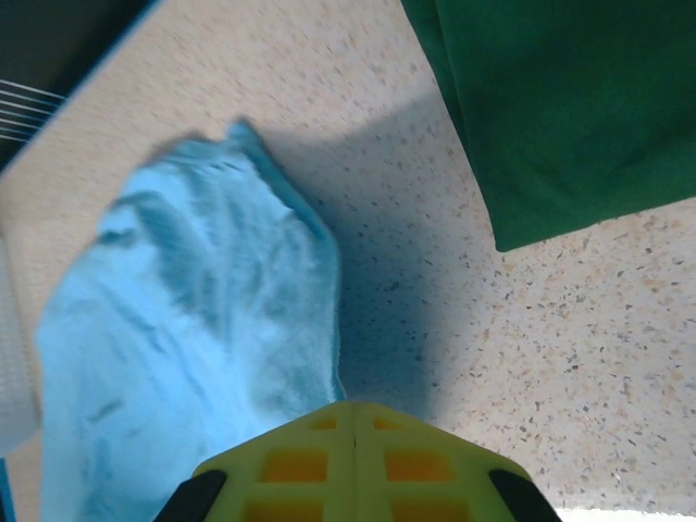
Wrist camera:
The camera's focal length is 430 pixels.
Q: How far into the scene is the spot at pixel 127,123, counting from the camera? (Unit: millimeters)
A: 391 mm.
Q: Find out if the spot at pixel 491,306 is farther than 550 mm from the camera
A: No.
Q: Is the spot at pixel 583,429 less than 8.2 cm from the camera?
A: No.
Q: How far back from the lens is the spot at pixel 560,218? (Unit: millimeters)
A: 186 mm.
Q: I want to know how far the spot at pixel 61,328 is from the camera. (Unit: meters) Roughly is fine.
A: 0.46 m.
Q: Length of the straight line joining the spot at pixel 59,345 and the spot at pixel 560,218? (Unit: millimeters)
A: 510 mm.
